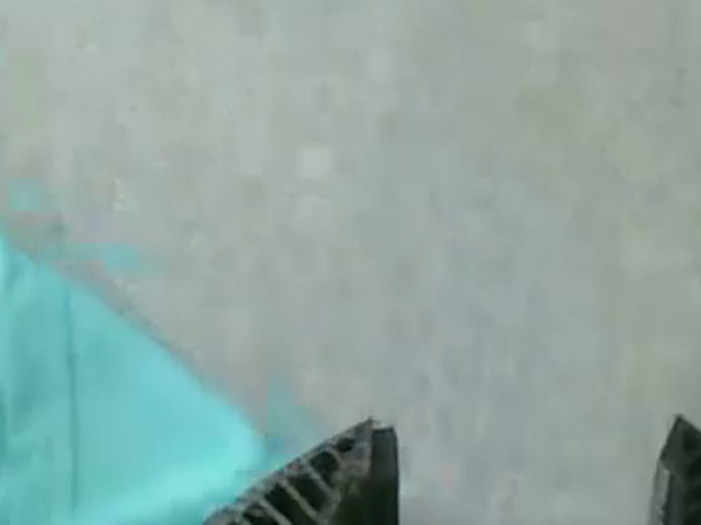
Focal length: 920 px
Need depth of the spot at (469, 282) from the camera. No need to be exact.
0.28 meters
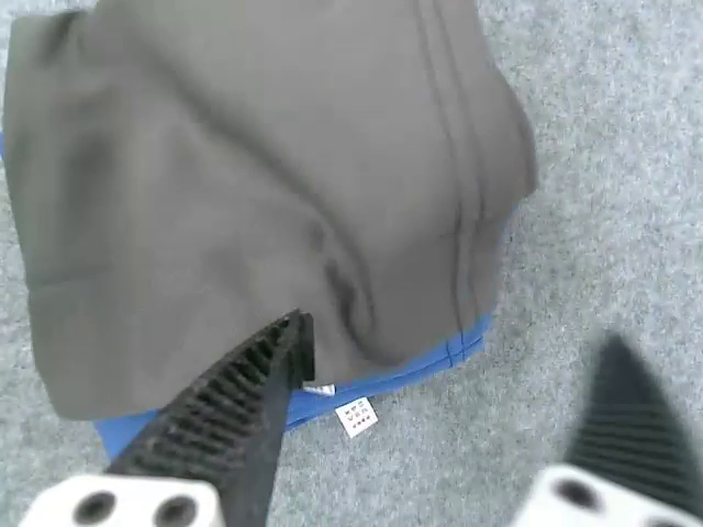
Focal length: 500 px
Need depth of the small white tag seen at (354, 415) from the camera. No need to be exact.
0.21 meters
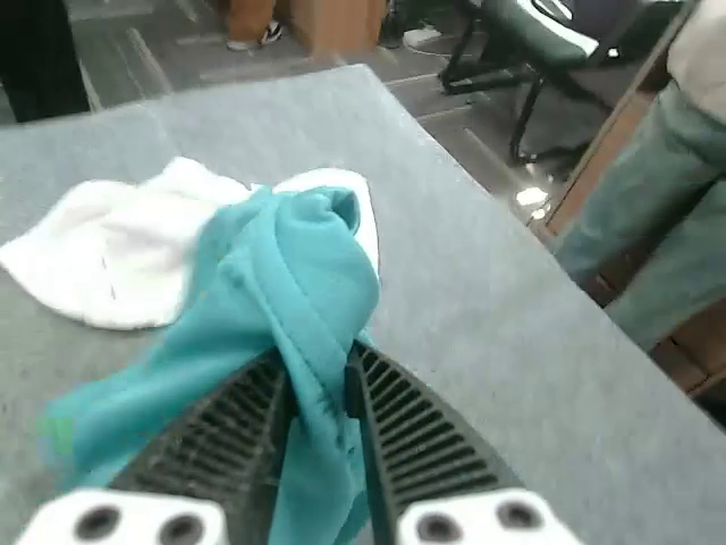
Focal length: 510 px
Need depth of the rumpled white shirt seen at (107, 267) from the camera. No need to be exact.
0.44 meters
